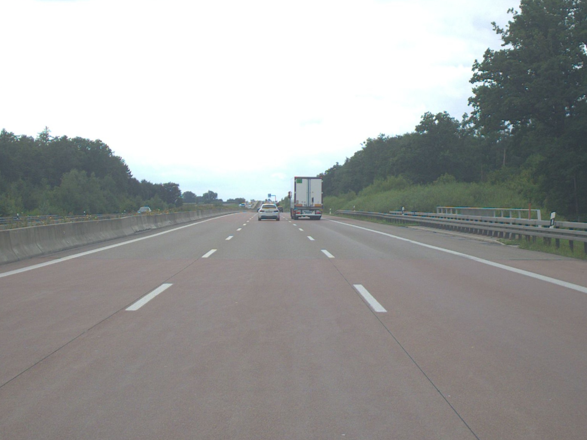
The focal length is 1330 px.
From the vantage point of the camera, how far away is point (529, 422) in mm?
9306

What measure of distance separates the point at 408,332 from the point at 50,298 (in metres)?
7.13

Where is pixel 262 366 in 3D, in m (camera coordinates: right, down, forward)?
(-0.29, 1.36, 12.41)

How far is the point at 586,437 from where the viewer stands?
868 cm

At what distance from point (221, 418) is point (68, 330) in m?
6.58

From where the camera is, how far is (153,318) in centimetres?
1732

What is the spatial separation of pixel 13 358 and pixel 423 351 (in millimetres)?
4162

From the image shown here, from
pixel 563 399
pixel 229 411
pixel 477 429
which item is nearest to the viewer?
pixel 477 429

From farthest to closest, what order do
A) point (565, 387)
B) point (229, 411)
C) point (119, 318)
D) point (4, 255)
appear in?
point (4, 255) → point (119, 318) → point (565, 387) → point (229, 411)

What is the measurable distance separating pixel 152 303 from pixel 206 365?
7.40 m

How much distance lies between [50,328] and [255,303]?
184 inches

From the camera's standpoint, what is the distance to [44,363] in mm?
12521

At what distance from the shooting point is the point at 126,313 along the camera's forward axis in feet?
59.2

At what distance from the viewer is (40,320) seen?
16.9 m

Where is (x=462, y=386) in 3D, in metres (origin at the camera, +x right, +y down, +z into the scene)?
(1.42, 1.39, 11.13)

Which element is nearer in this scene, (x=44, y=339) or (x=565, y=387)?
(x=565, y=387)

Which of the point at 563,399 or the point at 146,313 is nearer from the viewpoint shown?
the point at 563,399

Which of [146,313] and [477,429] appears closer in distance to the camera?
[477,429]

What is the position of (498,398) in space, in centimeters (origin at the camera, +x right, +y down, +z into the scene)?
(161, 139, 1042)

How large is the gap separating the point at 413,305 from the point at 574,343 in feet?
18.0

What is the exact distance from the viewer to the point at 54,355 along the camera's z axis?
43.0ft

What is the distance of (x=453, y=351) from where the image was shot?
45.0 feet

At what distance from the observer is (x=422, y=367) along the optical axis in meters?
12.4
